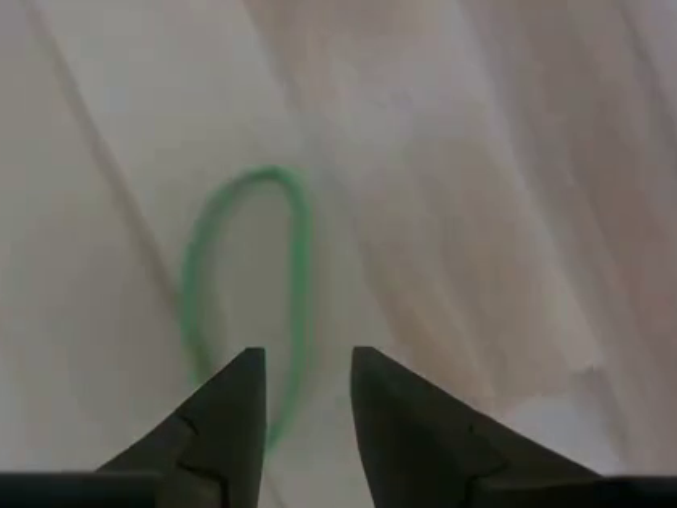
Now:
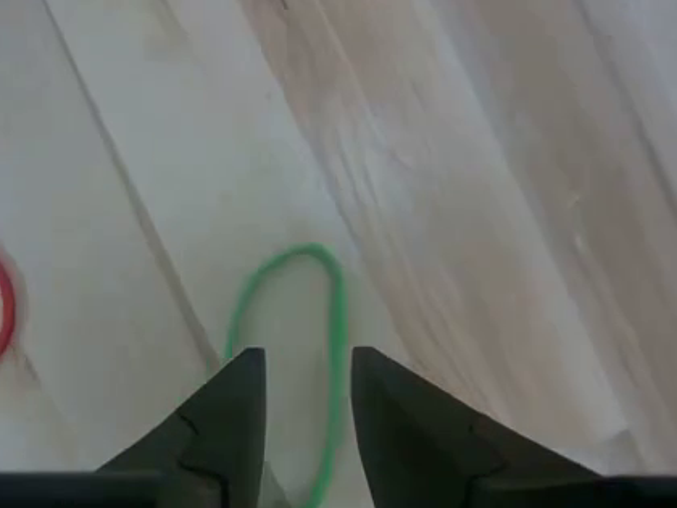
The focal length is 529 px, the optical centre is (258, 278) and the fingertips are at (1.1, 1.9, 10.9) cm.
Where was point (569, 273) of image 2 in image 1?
[550, 205]
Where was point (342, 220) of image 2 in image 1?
[309, 146]
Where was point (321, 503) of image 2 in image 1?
[289, 423]
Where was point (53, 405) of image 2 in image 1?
[8, 334]
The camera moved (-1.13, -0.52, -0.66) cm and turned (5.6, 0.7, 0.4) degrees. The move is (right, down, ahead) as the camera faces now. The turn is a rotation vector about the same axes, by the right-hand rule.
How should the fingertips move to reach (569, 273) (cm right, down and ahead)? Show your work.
Match in image 1: (550, 205)
Lens distortion: small
Without the rotation = (550, 205) rotated by (-5.6, -0.7, -0.4) degrees = (539, 255)
Disparity in x = 539 − 569 = -30 px
Pixels from centre = 539 − 258 = 281 px
Depth = (focal length × move right − pixels from centre × move ahead) / disparity = (529 × (-1.13) − 281 × (-0.66)) / (-30) = (-597.77 − (-185.46)) / (-30) = -412.31 / (-30) = 13.7 cm
Right of the camera = (x − centre x) × depth / focal length = (569 − 258) × 13.7 / 529 = 8.1 cm
Down from the camera = (y − centre y) × depth / focal length = (273 − 278) × 13.7 / 529 = -0.1 cm
From the fingertips = (right, down, depth) − fingertips = (8.1, -0.1, 13.7) − (1.1, 1.9, 10.9) = (7.0, -2.0, 2.8) cm
Between the fingers? no
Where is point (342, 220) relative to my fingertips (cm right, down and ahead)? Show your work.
Match in image 1: (309, 146)
Lens distortion: small
Without the rotation = (309, 146) rotated by (-5.6, -0.7, -0.4) degrees = (301, 200)
Disparity in x = 301 − 342 = -41 px
Pixels from centre = 301 − 258 = 43 px
Depth = (focal length × move right − pixels from centre × move ahead) / disparity = (529 × (-1.13) − 43 × (-0.66)) / (-41) = (-597.77 − (-28.38)) / (-41) = -569.39 / (-41) = 13.9 cm
Right of the camera = (x − centre x) × depth / focal length = (342 − 258) × 13.9 / 529 = 2.2 cm
Down from the camera = (y − centre y) × depth / focal length = (220 − 278) × 13.9 / 529 = -1.5 cm
From the fingertips = (right, down, depth) − fingertips = (2.2, -1.5, 13.9) − (1.1, 1.9, 10.9) = (1.1, -3.4, 3.0) cm
Between the fingers? no
